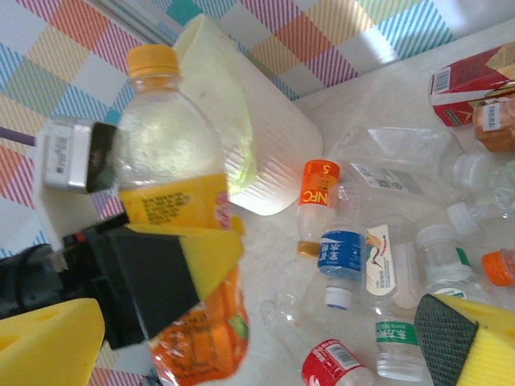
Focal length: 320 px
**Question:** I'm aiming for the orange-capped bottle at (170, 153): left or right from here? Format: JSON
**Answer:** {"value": "left"}

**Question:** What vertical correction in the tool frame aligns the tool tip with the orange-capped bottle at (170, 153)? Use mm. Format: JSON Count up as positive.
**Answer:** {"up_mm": 14}

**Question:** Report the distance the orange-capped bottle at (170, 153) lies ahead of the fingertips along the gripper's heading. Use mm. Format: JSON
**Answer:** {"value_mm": 102}

